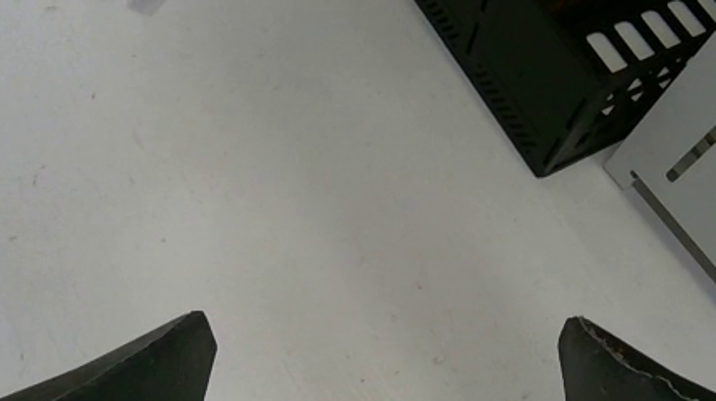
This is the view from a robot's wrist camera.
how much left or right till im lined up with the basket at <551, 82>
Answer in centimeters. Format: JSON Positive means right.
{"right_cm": 7.4}
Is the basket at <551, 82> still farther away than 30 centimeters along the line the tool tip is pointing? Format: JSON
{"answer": false}
